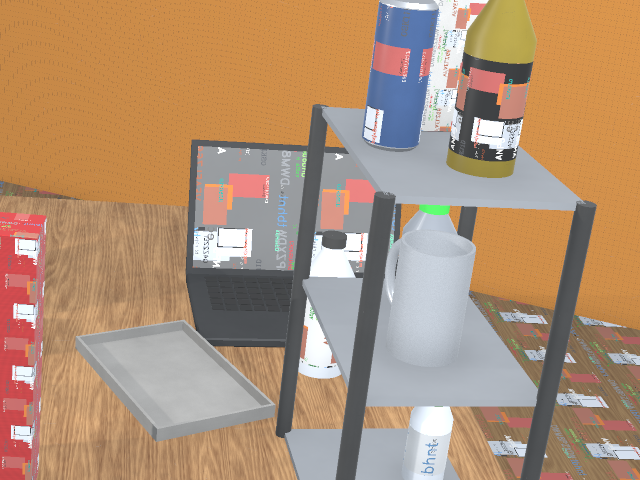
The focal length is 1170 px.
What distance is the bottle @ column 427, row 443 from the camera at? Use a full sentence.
In camera coordinates, the bottle @ column 427, row 443 has a depth of 1.22 metres.
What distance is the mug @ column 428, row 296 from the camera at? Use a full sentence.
In camera coordinates, the mug @ column 428, row 296 has a depth of 1.06 metres.
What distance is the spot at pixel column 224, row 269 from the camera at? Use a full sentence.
In camera coordinates, the spot at pixel column 224, row 269 has a depth of 1.69 metres.
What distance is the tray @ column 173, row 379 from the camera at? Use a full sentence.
In camera coordinates, the tray @ column 173, row 379 has a depth of 1.40 metres.
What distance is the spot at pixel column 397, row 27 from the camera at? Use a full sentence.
In camera coordinates, the spot at pixel column 397, row 27 has a depth of 1.02 metres.
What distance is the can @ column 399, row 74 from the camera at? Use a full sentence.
In camera coordinates, the can @ column 399, row 74 has a depth of 1.03 metres.
